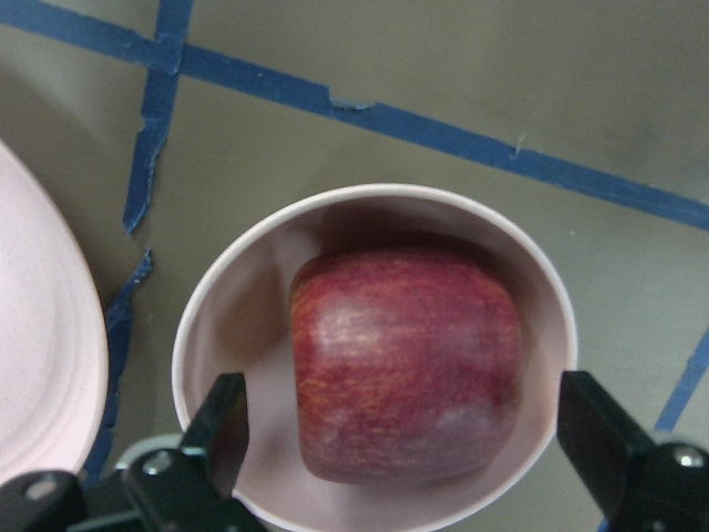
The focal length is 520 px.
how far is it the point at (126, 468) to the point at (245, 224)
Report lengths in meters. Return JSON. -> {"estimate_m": 0.106}
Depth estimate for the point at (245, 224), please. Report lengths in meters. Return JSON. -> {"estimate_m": 0.189}
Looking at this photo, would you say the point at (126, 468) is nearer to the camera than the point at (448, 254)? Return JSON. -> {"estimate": true}
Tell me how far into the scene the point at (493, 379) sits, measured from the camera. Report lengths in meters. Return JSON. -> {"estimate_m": 0.139}
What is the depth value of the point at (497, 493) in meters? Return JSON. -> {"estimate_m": 0.170}
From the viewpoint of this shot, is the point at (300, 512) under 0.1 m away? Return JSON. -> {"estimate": false}
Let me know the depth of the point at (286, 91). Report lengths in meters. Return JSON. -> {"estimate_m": 0.176}
